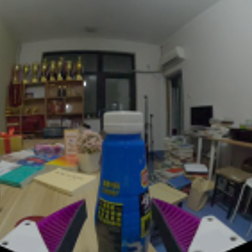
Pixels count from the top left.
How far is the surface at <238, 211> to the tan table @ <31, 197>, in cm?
191.8 cm

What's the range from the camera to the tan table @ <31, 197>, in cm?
33.6 cm

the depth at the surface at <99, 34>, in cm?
330.4 cm

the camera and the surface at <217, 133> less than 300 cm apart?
Yes

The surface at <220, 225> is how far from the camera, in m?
0.071 m

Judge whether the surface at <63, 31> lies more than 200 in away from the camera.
No

